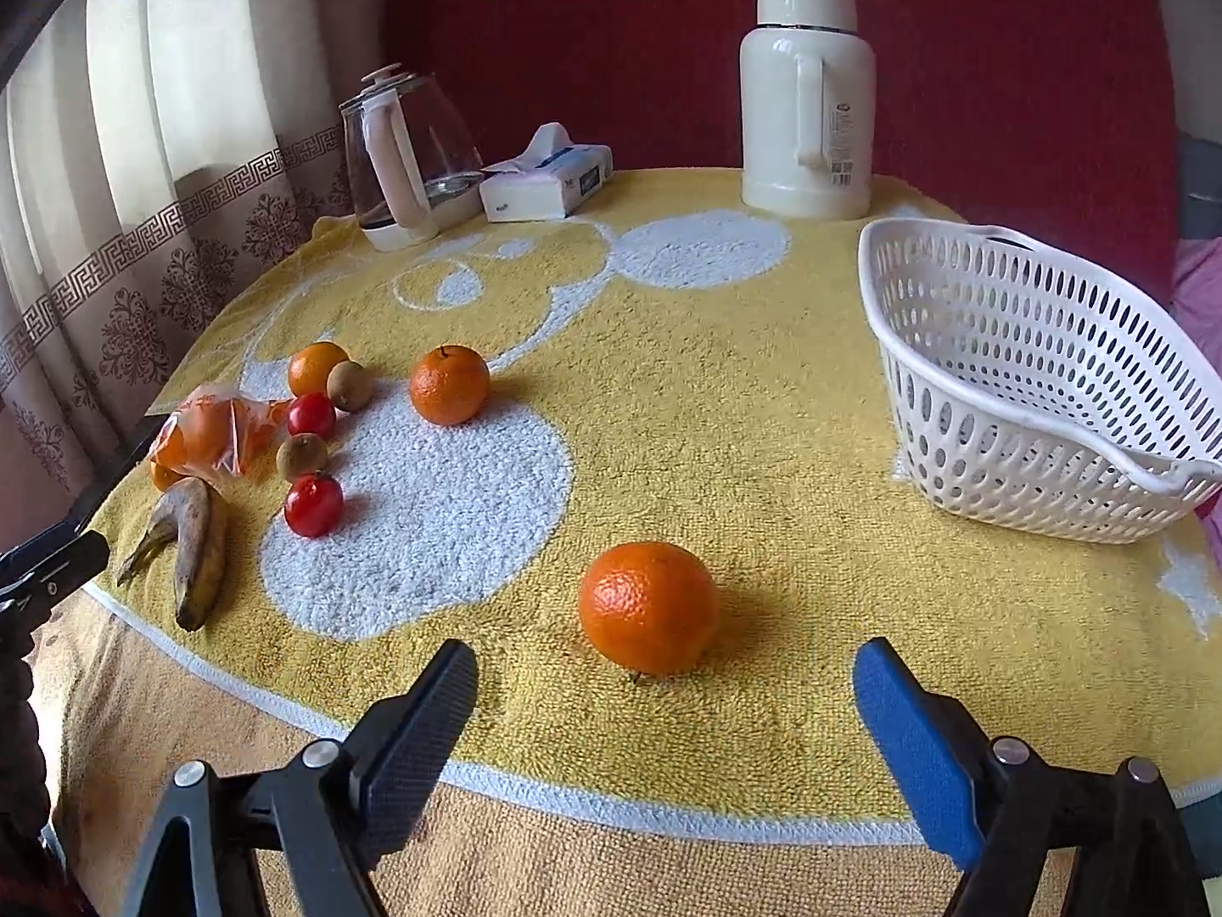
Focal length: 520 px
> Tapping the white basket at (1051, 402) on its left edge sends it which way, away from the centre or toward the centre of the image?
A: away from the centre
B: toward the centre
A
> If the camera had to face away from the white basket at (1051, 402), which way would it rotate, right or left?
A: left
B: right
A
